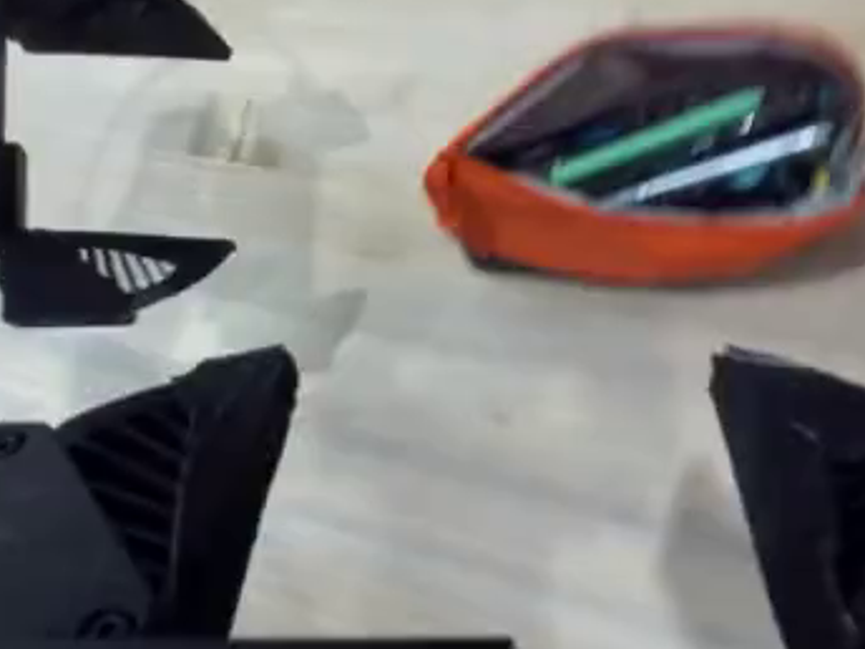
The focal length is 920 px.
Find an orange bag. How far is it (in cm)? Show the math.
Pixel: (524, 225)
Endpoints: (430, 163), (857, 149)
Size in the image = sqrt((857 - 430)**2 + (163 - 149)**2) = 427 px
Actual size ~ 21.1 cm
Distance from the camera = focal length * actual size / size in the image = 920 * 21.1 / 427 = 45.5 cm
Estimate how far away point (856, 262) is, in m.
0.466
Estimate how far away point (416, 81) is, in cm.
58.3
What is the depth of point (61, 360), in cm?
63.2
